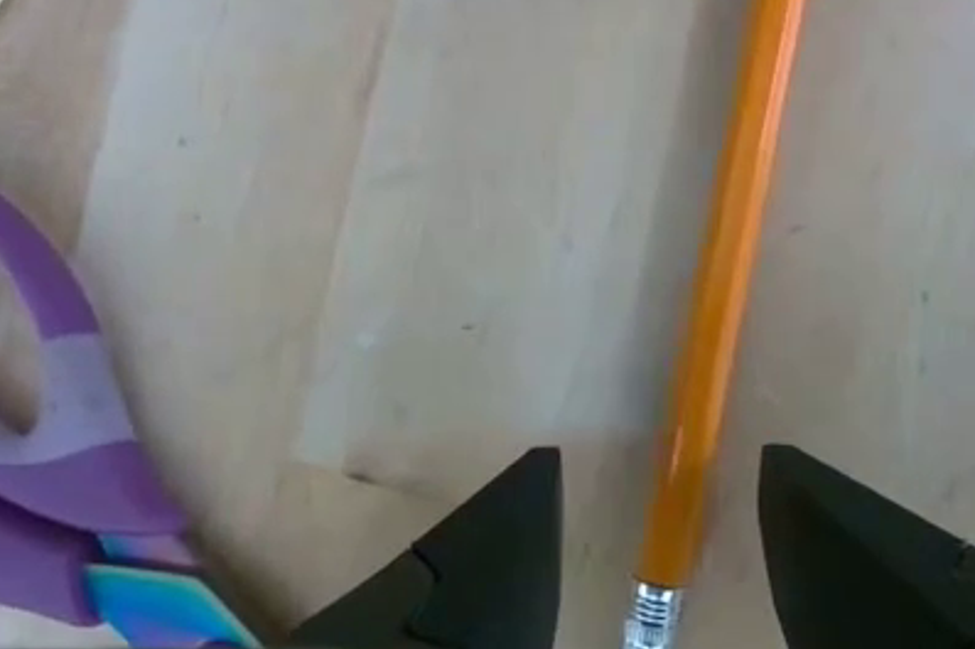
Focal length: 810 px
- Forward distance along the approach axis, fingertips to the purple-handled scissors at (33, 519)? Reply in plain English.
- That'd be 10 mm.
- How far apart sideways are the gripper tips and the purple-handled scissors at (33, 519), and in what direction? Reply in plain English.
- Estimate: 98 mm left.
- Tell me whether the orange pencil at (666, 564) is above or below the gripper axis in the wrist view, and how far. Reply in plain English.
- Nudge it 12 mm down.
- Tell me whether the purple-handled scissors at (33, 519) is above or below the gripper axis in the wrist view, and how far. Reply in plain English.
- Looks like 11 mm down.
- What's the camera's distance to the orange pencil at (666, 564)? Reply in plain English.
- About 114 mm.
